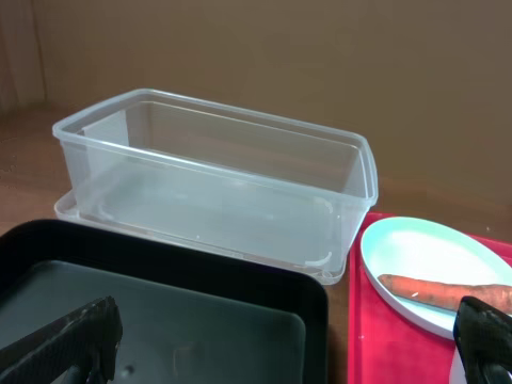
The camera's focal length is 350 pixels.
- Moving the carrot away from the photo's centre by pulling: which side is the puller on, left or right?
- right
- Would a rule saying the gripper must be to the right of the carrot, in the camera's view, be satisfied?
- no
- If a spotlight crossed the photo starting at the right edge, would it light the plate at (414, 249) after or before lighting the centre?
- before
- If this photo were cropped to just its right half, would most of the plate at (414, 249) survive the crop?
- yes
